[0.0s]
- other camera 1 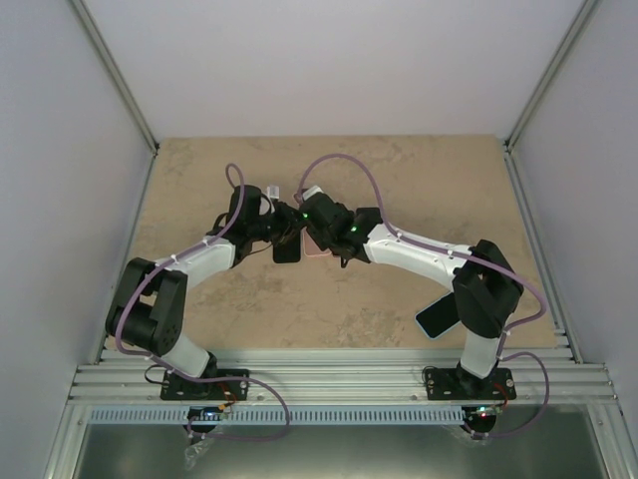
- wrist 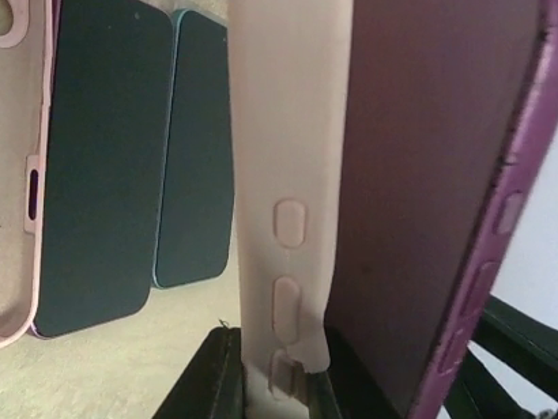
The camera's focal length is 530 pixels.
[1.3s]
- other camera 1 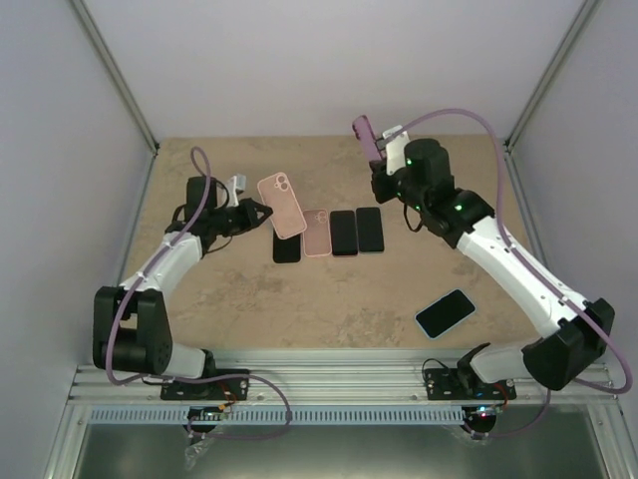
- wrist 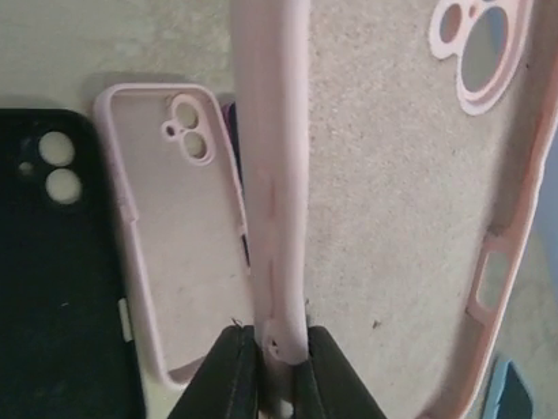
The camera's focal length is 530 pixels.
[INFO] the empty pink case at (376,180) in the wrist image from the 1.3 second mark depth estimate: 10.0 centimeters
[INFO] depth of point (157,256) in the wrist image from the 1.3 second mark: 26.5 centimeters
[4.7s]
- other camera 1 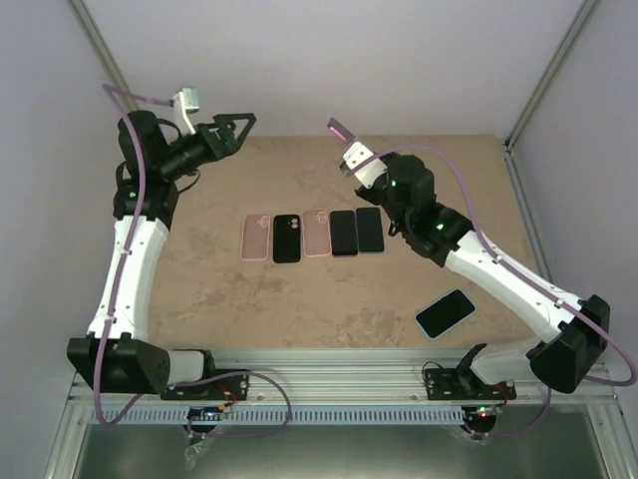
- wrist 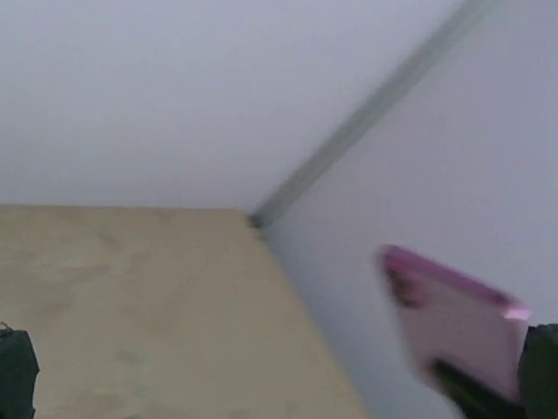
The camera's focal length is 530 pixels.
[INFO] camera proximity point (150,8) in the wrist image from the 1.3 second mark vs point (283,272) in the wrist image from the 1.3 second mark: Point (283,272) in the wrist image from the 1.3 second mark
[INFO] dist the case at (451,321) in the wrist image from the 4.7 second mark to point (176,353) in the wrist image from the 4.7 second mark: 48.3 centimeters
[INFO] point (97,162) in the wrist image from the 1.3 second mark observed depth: 24.9 centimeters
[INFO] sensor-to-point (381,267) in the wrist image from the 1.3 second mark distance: 11.3 centimeters
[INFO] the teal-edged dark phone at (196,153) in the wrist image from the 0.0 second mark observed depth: 28.7 centimeters
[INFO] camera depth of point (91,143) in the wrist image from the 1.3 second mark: 24.9 centimeters
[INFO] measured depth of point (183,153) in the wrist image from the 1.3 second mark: 28.7 centimeters
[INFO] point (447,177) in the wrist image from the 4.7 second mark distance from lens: 86.3 centimeters
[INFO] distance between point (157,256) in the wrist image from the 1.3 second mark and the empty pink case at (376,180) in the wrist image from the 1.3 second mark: 18.6 centimeters
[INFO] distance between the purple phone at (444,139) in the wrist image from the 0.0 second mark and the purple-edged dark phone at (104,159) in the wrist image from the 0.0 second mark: 18.6 centimeters
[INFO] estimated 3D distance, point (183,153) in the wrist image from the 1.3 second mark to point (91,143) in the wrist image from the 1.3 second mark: 5.3 centimeters
